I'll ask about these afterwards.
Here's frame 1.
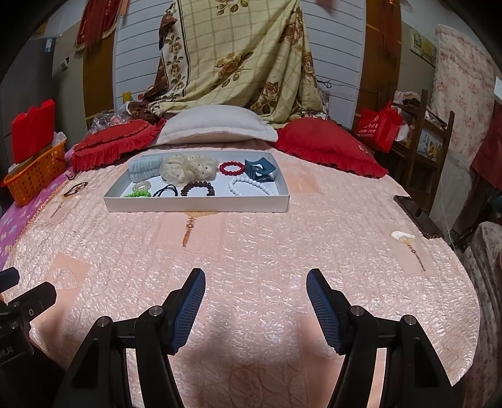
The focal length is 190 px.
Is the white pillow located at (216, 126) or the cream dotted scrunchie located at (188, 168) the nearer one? The cream dotted scrunchie
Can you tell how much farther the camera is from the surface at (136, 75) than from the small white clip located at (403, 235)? Around 57.2 centimeters
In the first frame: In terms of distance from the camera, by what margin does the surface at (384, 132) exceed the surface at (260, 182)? Around 47.7 centimeters
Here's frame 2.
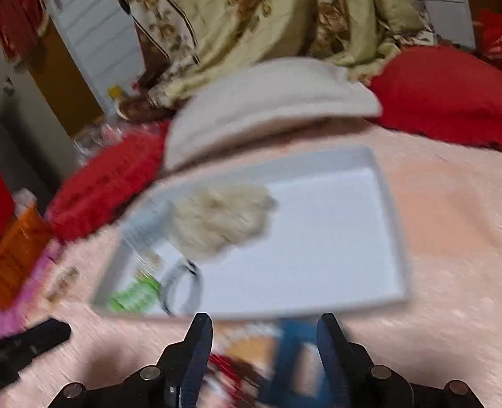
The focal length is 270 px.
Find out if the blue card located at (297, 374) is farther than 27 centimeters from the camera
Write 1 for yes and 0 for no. 0
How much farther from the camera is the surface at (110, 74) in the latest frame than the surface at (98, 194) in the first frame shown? 78.1 centimeters
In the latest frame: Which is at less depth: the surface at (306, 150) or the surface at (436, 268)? The surface at (436, 268)
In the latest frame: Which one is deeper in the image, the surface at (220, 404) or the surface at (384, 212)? The surface at (384, 212)
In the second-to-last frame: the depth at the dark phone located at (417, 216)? Around 34.6 centimeters
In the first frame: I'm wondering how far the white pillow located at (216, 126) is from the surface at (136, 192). Around 32.2 centimeters
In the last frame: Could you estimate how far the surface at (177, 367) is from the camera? Around 7.4 centimeters
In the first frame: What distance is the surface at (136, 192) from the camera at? Around 33.4 centimeters
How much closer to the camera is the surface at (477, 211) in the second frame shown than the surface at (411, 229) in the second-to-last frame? 10.8 centimeters
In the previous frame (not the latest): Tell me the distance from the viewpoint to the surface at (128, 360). Around 12.4 centimeters
